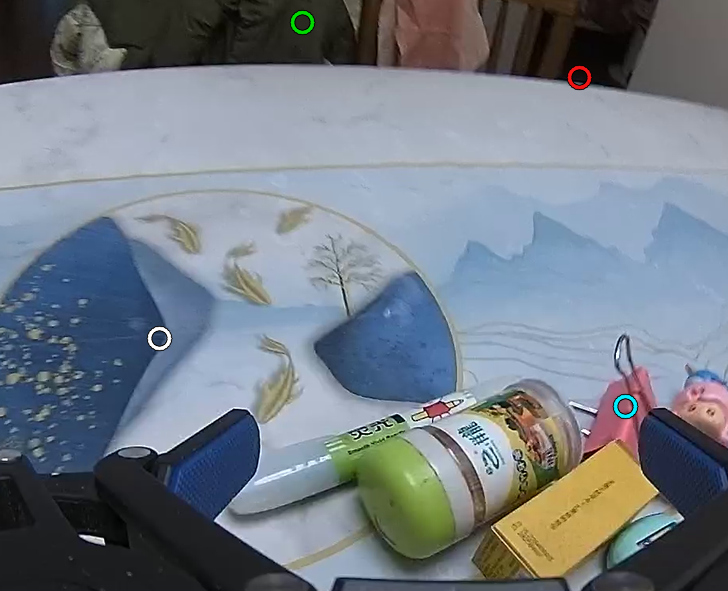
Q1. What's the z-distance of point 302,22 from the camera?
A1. approximately 105.6 centimeters

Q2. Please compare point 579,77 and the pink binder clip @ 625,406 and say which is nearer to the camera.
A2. the pink binder clip @ 625,406

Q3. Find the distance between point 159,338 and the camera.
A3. approximately 28.2 centimeters

